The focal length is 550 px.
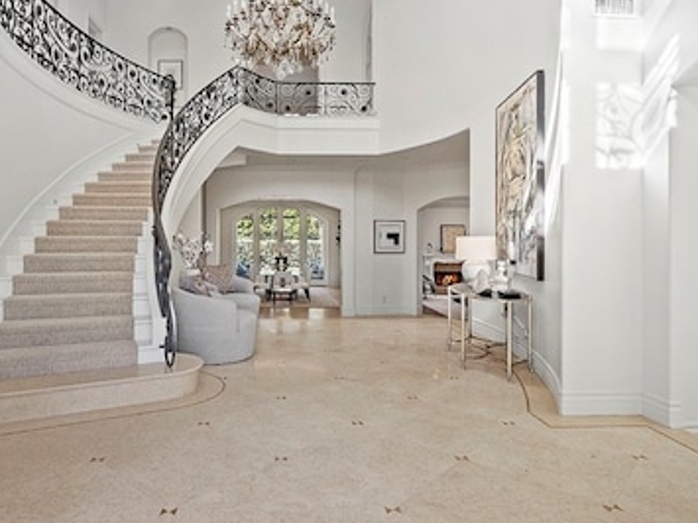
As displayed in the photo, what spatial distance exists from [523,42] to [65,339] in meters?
5.33

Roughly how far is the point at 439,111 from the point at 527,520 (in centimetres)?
629

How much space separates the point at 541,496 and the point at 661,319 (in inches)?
82.1

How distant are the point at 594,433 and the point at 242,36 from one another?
18.2ft

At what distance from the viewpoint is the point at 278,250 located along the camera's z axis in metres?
17.9

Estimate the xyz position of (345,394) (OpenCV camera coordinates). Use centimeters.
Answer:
(-7, 121, 515)

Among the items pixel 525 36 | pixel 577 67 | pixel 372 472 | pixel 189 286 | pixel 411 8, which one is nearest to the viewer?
pixel 372 472

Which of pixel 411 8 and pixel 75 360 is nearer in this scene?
pixel 75 360

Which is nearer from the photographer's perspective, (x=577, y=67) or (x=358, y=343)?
(x=577, y=67)

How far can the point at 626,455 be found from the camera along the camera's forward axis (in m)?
3.97

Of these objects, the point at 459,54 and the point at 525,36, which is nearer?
the point at 525,36

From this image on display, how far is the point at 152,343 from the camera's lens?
16.9 feet

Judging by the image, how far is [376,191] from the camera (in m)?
11.3

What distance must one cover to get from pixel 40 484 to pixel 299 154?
745 cm

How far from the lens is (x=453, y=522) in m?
2.93

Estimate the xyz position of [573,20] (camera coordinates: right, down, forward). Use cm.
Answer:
(181, -199, 463)

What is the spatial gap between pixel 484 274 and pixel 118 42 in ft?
31.4

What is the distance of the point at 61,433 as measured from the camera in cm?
386

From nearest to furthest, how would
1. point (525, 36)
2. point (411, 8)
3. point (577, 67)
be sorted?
1. point (577, 67)
2. point (525, 36)
3. point (411, 8)

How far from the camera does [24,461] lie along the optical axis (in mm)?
3387

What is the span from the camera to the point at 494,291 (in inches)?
234

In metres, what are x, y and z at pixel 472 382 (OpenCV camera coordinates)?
(1.18, 1.17, 5.63)

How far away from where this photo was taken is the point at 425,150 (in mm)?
9267
